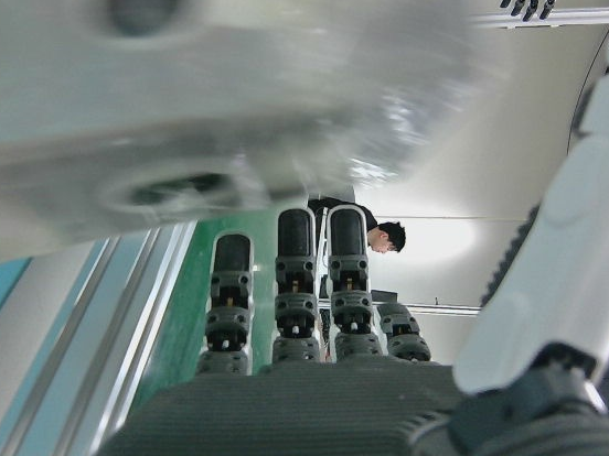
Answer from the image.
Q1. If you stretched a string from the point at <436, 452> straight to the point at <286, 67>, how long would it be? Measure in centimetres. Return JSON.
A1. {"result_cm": 9.6}

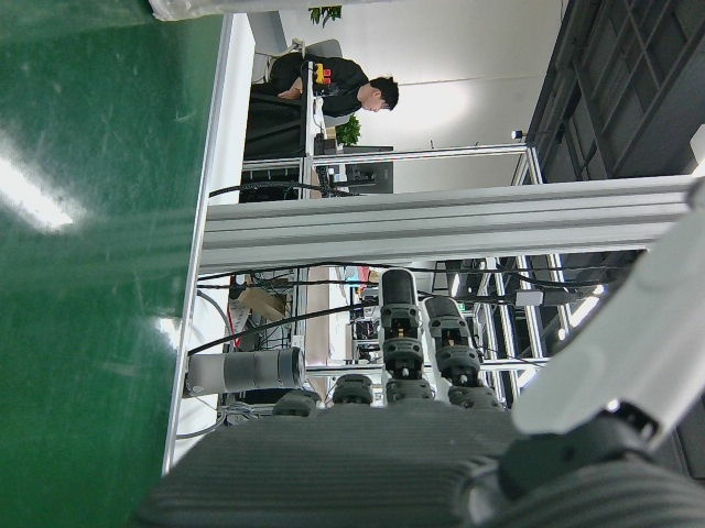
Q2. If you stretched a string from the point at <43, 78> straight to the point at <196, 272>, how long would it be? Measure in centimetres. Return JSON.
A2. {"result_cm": 16.0}

